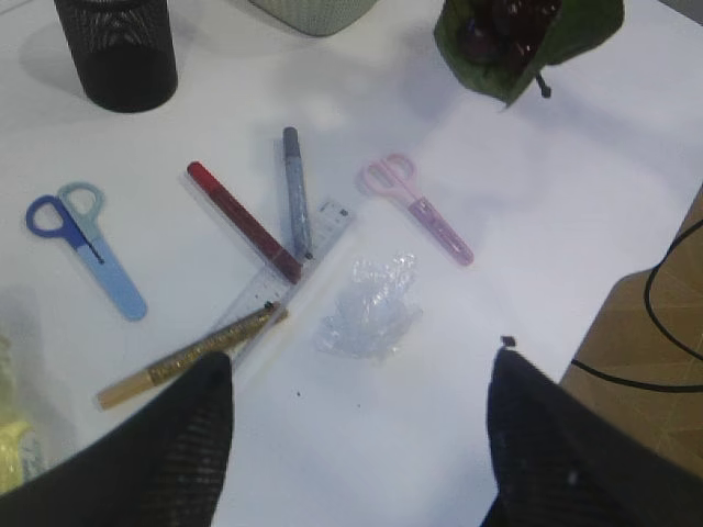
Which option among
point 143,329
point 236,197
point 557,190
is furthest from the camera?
point 557,190

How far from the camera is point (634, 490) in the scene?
0.07 meters

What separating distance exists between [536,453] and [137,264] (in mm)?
350

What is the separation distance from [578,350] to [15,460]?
0.37 m

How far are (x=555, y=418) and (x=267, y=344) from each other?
0.30m

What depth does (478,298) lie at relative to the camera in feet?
1.38

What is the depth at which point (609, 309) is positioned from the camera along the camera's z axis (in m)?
1.29

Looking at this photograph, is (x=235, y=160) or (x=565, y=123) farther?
(x=565, y=123)

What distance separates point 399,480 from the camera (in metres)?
0.34

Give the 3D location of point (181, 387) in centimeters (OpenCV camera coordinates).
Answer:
(-3.1, 2.6, 9.9)

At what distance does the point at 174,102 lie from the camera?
473 mm

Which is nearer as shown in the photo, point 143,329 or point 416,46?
point 143,329

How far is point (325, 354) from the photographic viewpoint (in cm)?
37.7

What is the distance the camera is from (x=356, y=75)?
1.737 feet

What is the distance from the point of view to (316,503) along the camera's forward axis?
1.076 feet

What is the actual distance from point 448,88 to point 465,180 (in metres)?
0.12

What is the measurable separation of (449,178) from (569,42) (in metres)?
0.23

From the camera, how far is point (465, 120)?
52.1 cm

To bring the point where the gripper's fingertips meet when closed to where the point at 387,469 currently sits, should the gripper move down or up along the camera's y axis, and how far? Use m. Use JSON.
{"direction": "down", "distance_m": 0.110}

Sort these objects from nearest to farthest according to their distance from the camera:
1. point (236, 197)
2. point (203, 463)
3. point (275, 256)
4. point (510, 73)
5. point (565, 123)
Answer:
point (203, 463) < point (510, 73) < point (275, 256) < point (236, 197) < point (565, 123)

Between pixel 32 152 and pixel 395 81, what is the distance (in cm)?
32.4

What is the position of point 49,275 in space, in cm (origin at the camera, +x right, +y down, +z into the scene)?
(-20.8, 2.0, 37.5)

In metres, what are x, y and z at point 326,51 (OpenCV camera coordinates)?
(-0.025, -0.194, 0.540)

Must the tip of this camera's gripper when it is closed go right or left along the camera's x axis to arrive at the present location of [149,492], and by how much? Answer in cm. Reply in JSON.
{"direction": "left", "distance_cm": 3.0}

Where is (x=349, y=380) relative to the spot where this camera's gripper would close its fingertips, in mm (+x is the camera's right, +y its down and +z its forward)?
(-4, 60, 249)

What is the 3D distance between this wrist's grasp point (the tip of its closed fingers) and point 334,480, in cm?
24.4

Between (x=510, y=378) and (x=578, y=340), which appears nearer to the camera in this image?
(x=510, y=378)
